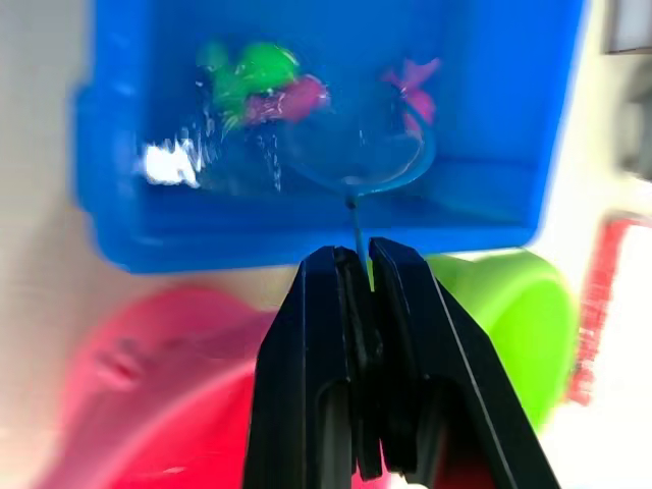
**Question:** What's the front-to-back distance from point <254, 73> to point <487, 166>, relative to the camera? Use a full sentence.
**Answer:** Along the optical axis, point <487, 166> is offset behind point <254, 73> by 48 millimetres.

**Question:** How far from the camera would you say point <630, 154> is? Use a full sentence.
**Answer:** The camera is separated from point <630, 154> by 364 millimetres.

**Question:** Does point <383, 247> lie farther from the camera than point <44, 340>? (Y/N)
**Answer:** N

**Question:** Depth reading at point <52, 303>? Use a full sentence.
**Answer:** In this image, the depth of point <52, 303> is roughly 145 millimetres.

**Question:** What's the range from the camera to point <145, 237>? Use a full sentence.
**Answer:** Relative to the camera, point <145, 237> sits at a depth of 114 millimetres.

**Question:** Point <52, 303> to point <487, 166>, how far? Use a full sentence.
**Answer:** The actual distance between point <52, 303> and point <487, 166> is close to 204 millimetres.

